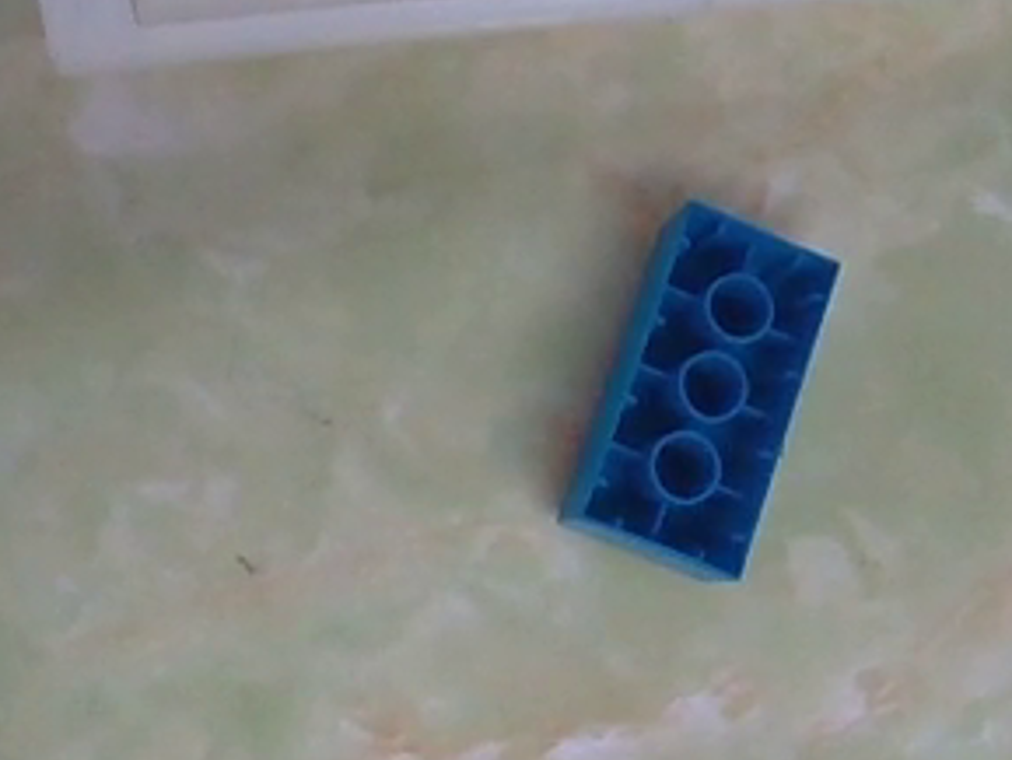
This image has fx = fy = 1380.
A grasp on the blue lego at column 709, row 376 requires a jaw opening of about 34mm.
The actual length of the blue lego at column 709, row 376 is close to 65mm.
Measured from the camera, the blue lego at column 709, row 376 is 259mm away.
